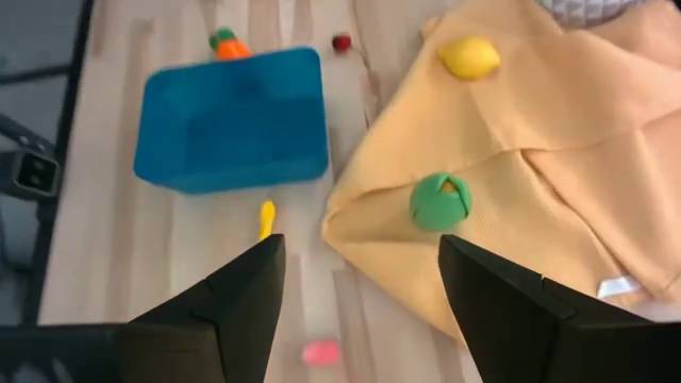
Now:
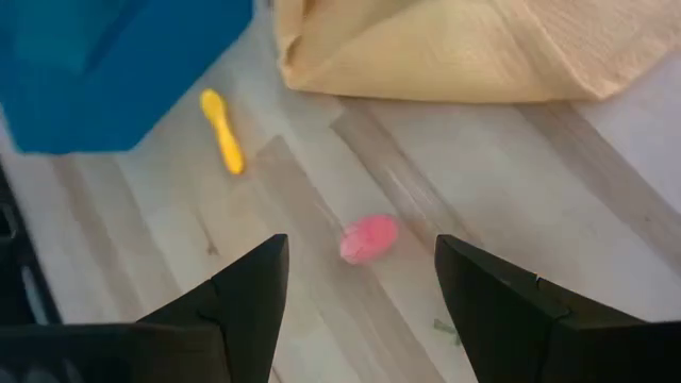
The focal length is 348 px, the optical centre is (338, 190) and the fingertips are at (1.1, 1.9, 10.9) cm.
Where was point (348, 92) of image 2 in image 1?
[353, 262]
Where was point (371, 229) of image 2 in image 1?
[325, 349]
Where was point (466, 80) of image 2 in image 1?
[415, 301]
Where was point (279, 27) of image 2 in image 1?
[335, 198]
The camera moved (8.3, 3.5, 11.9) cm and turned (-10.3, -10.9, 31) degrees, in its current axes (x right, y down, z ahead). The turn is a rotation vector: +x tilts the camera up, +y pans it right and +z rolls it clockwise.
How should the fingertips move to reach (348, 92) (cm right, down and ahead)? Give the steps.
Match in image 1: (353, 262)
Lens distortion: small
Corrected for the turn = (353, 262) rotated by (10.3, 10.9, -31) degrees = (436, 167)
Disparity in x = 436 − 348 = 88 px
Pixels from centre = 436 − 338 = 98 px
Depth = (focal length × move right − pixels from centre × move ahead) ÷ disparity = (348 × 8.3 − 98 × 11.9) ÷ 88 = (2888.4 − 1166.2) ÷ 88 = 1722.2 ÷ 88 = 19.6 cm
Right of the camera = (x − centre x) × depth ÷ focal length = (348 − 338) × 19.6 ÷ 348 = 0.6 cm
Down from the camera = (y − centre y) × depth ÷ focal length = (92 − 190) × 19.6 ÷ 348 = -5.5 cm
Offset = (right, down, depth) − fingertips = (0.6, -5.5, 19.6) − (1.1, 1.9, 10.9) = (-0.5, -7.4, 8.7) cm
Would the fingertips close on that exact spot? no
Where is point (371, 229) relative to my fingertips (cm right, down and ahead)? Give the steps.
Match in image 1: (325, 349)
Lens distortion: small
Corrected for the turn = (325, 349) rotated by (10.3, 10.9, -31) degrees = (453, 252)
Disparity in x = 453 − 371 = 82 px
Pixels from centre = 453 − 338 = 115 px
Depth = (focal length × move right − pixels from centre × move ahead) ÷ disparity = (348 × 8.3 − 115 × 11.9) ÷ 82 = (2888.4 − 1368.5) ÷ 82 = 1519.9 ÷ 82 = 18.5 cm
Right of the camera = (x − centre x) × depth ÷ focal length = (371 − 338) × 18.5 ÷ 348 = 1.8 cm
Down from the camera = (y − centre y) × depth ÷ focal length = (229 − 190) × 18.5 ÷ 348 = 2.1 cm
Offset = (right, down, depth) − fingertips = (1.8, 2.1, 18.5) − (1.1, 1.9, 10.9) = (0.7, 0.2, 7.6) cm
Would the fingertips close on that exact spot? no
